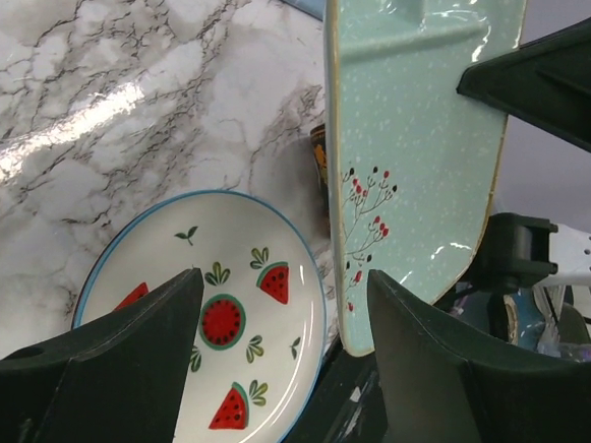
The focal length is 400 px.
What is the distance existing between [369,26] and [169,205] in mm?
172

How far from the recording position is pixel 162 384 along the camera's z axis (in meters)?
0.106

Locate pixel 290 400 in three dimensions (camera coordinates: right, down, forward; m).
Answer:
(-0.004, 0.150, 0.330)

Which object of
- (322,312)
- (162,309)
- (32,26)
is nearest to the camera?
(162,309)

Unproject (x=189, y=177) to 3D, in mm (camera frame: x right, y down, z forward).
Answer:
(-82, -34, 311)

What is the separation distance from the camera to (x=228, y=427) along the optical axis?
292 millimetres

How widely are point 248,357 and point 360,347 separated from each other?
14.4 centimetres

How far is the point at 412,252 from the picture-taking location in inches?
9.01

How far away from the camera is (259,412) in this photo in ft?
1.024

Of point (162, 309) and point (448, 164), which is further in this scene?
point (448, 164)

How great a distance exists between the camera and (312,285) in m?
0.364

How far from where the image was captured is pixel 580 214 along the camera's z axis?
69.3 centimetres

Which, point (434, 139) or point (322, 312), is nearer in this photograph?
point (434, 139)

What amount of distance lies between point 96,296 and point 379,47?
205 mm

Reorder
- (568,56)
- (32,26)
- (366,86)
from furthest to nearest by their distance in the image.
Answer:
(32,26), (568,56), (366,86)

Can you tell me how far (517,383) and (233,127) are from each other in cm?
32.4

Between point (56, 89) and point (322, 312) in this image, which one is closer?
point (56, 89)

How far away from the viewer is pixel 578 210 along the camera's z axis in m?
0.691

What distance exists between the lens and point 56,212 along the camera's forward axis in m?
0.245

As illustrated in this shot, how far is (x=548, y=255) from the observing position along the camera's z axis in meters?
0.423

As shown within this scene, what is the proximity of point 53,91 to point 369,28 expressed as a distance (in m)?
0.206

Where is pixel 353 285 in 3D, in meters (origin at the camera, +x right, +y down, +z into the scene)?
(0.029, 0.032, 0.198)

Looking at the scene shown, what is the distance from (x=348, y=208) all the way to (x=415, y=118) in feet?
0.193
